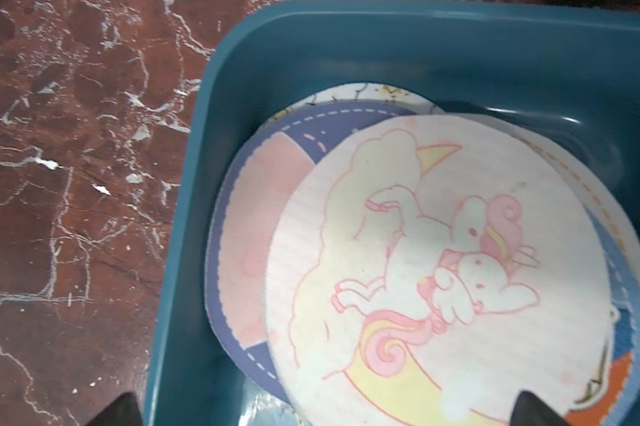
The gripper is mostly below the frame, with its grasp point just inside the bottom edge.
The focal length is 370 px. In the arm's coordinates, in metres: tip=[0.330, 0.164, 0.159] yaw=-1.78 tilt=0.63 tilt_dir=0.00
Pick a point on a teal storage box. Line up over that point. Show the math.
Teal storage box: at (490, 19)
Going straight down, the gripper lands at: (354, 330)
Gap right in the image ≈ 0.066 m
Gap up in the image ≈ 0.138 m
Image right, in the arm's axes = (cos(yaw), sin(yaw)) = (cos(-1.78), sin(-1.78)) = (-0.208, -0.978)
Image up, in the arm's axes = (-sin(yaw), cos(yaw)) = (0.978, -0.208)
Move = gap right · image right + gap up · image up = 0.066 · (-0.208, -0.978) + 0.138 · (0.978, -0.208) = (0.121, -0.093) m
Goal = tip + move = (0.330, 0.164) + (0.121, -0.093) = (0.451, 0.071) m
Distance to move = √(0.121² + (-0.093)²) = 0.153 m
Already lined up (within 0.02 m)? 0.153 ≥ 0.02, so no
